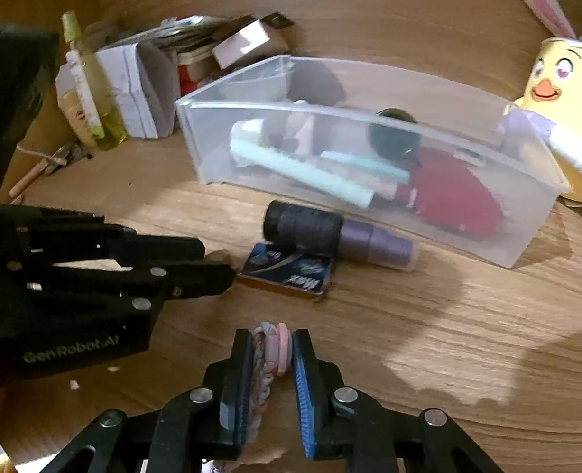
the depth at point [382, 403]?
around 11.0 centimeters
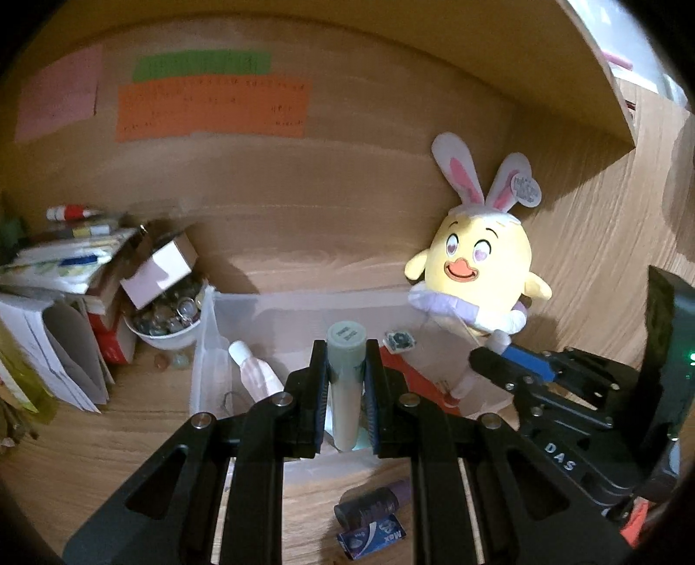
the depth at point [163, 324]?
around 20.3 centimeters
